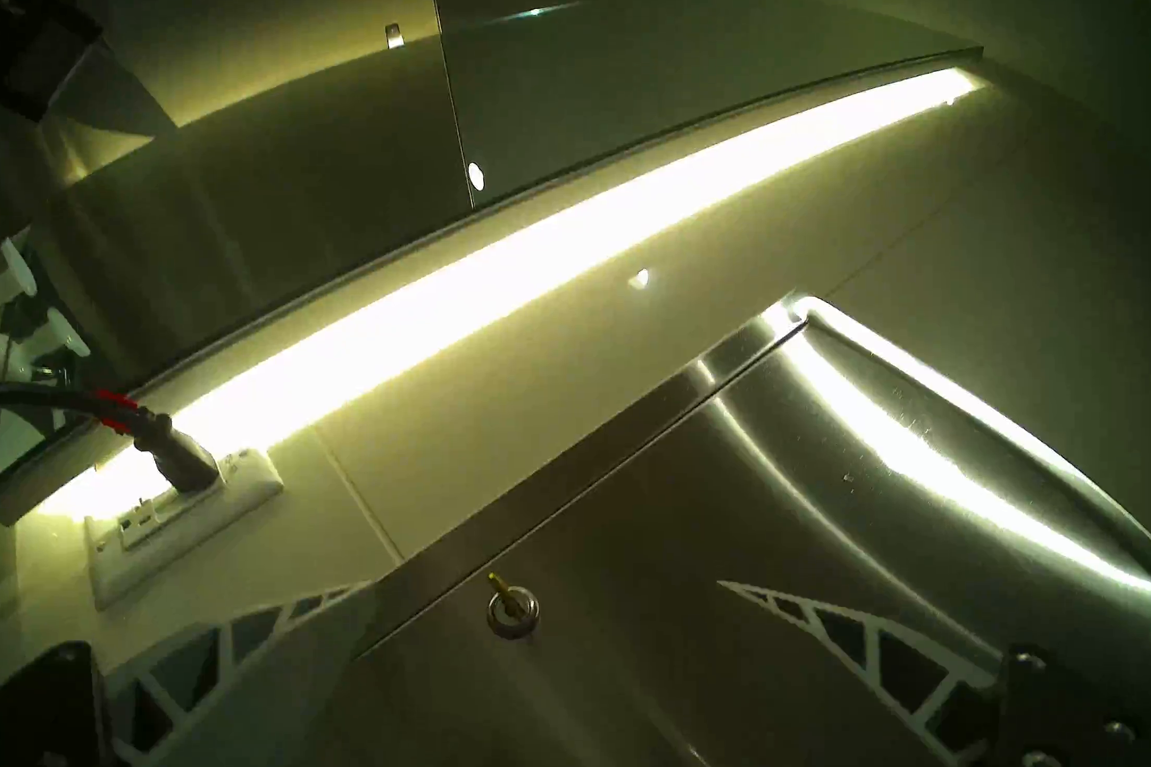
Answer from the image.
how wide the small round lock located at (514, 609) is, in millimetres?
22 mm

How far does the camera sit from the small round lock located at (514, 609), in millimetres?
213 mm

